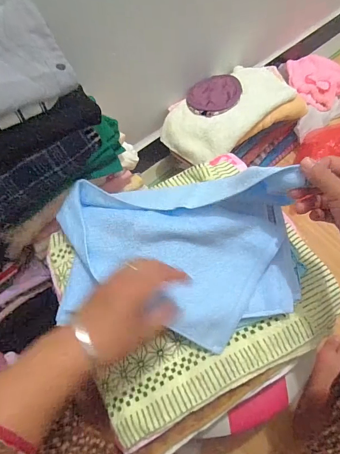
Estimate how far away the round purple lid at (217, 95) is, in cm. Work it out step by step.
Edges: (186, 105), (241, 86)
Actual size ≈ 14.6 cm
Size in the image = sqrt((241 - 186)^2 + (105 - 86)^2) = 58 px
Focal length ≈ 310 px
Distance from the camera = focal length * actual size / size in the image = 310 * 14.6 / 58 = 78.0 cm
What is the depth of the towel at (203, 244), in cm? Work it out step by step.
Edges: (60, 298), (300, 296)
Actual size ≈ 31.2 cm
Size in the image = sqrt((300 - 60)^2 + (298 - 296)^2) = 240 px
Distance from the camera = focal length * actual size / size in the image = 310 * 31.2 / 240 = 40.3 cm
